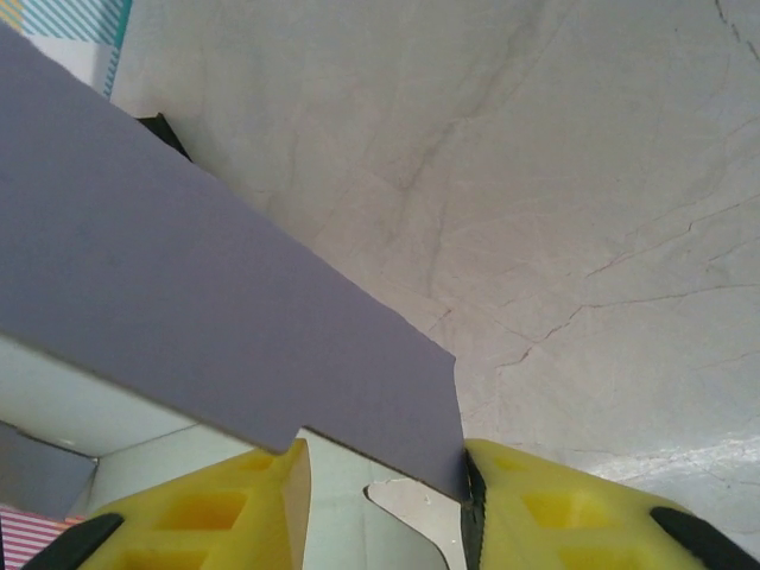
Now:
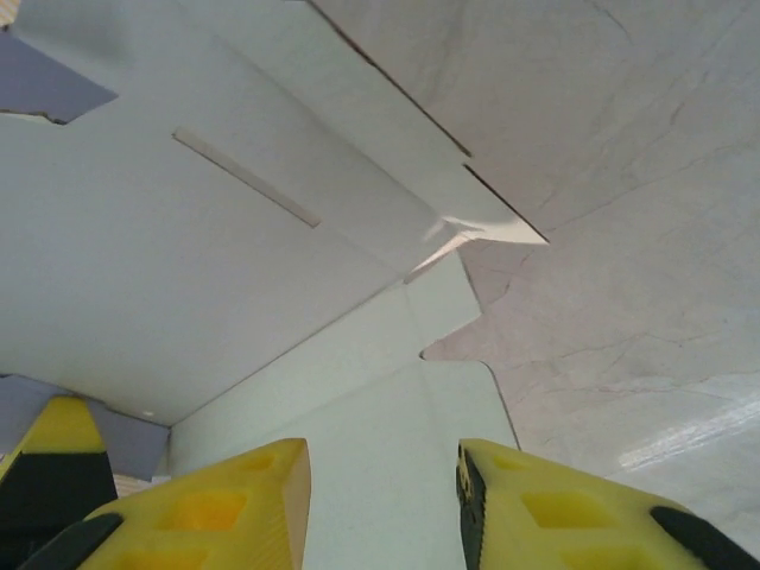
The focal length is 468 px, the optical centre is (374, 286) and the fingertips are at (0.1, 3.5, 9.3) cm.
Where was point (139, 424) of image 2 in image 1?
[59, 453]
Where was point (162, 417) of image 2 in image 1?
[85, 447]
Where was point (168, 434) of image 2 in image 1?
[94, 466]
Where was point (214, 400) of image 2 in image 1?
[147, 442]
